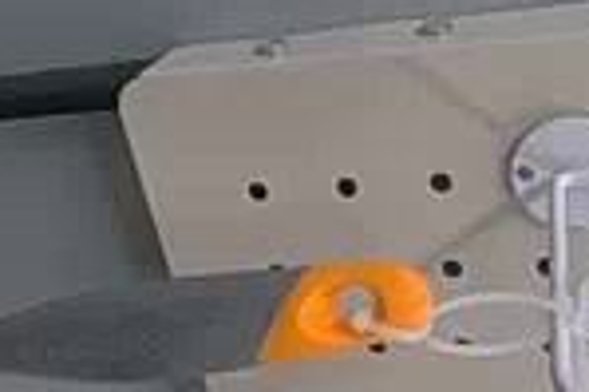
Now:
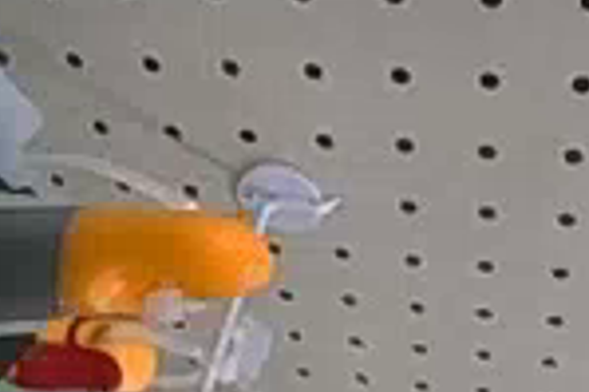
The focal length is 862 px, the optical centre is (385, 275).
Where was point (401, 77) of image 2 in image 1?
out of view
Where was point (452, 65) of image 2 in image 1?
out of view
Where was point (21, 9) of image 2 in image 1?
out of view
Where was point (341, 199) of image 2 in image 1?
out of view
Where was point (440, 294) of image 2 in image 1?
out of view
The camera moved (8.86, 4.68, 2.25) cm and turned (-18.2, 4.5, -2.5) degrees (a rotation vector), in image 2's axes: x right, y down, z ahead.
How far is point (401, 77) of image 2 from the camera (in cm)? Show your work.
Same point in image 1: out of view, so can't triangulate
Depth ≈ 28.1 cm
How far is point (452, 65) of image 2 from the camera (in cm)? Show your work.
Same point in image 1: out of view, so can't triangulate
Depth ≈ 27.1 cm
